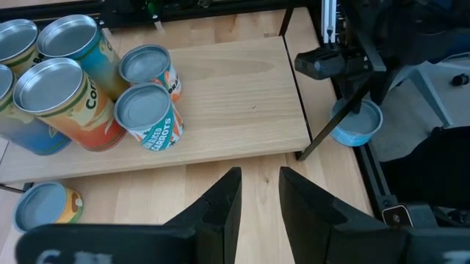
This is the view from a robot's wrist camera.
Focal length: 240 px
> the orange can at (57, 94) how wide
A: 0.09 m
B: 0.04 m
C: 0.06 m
C
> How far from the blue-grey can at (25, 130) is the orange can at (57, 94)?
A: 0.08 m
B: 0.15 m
A
